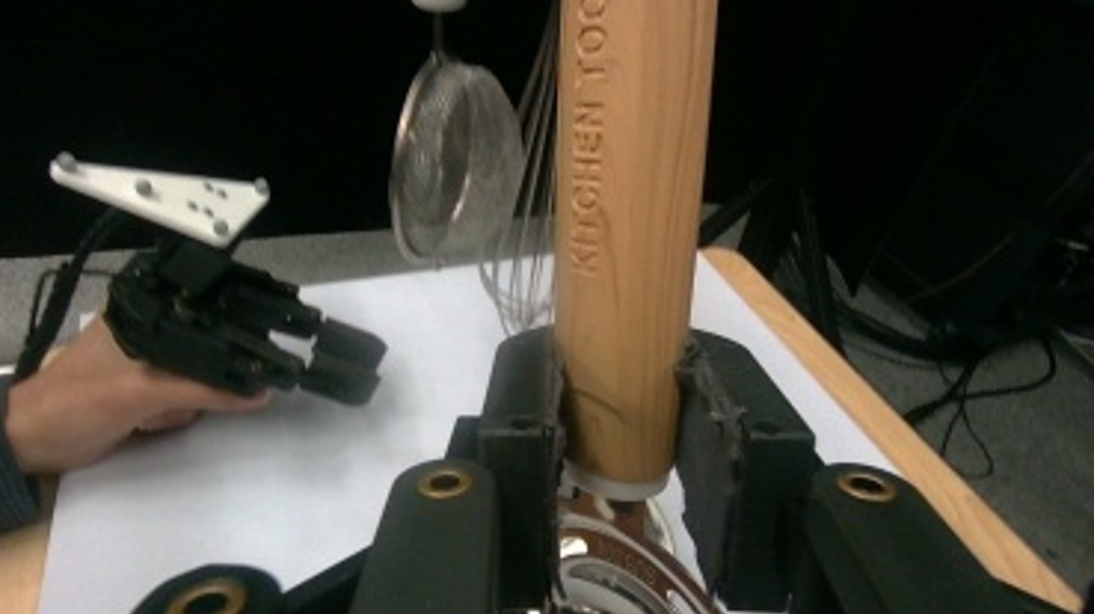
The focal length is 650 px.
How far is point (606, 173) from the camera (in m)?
0.087
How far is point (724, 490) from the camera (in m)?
0.079
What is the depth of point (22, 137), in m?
0.992
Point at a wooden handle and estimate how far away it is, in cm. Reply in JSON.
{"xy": [638, 43], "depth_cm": 8.2}
